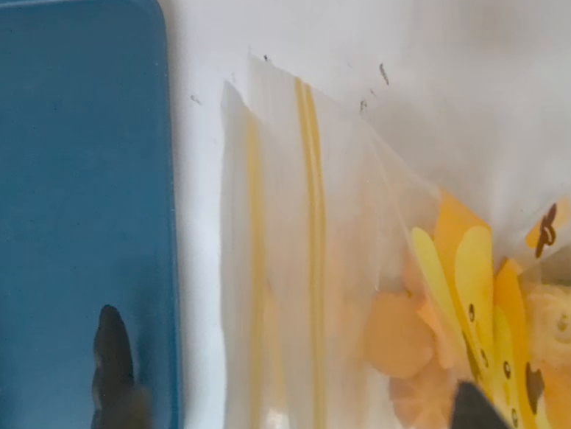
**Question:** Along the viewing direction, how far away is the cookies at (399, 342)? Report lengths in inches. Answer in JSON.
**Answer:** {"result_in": 10.8}

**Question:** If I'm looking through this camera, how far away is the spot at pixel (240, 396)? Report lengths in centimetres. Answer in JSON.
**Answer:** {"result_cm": 28.5}

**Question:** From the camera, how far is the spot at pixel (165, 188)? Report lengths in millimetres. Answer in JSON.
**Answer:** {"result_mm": 288}

